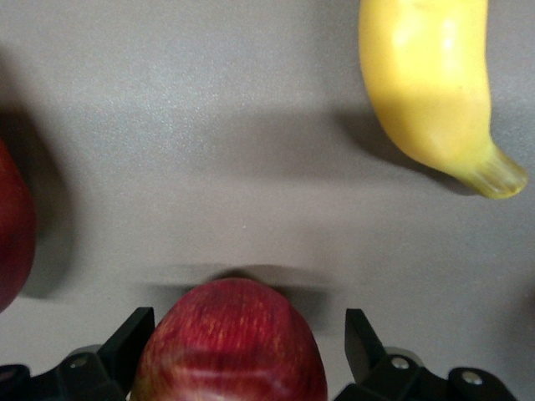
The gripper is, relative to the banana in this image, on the left.
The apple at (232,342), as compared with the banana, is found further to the left in the image.
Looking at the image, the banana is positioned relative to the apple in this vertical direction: up.
